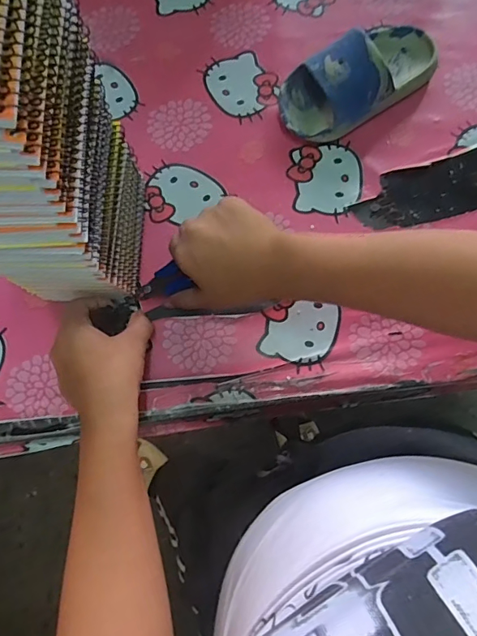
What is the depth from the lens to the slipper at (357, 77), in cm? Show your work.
Edge pixels: (284, 125), (426, 34)
Physical span across the view ≈ 16.9 cm
Span in pixels = √((426 - 284)² + (125 - 34)²) = 169 px
Focal length ≈ 450 px
Distance from the camera = focal length × physical span / span in pixels = 450 × 16.9 / 169 = 45.0 cm
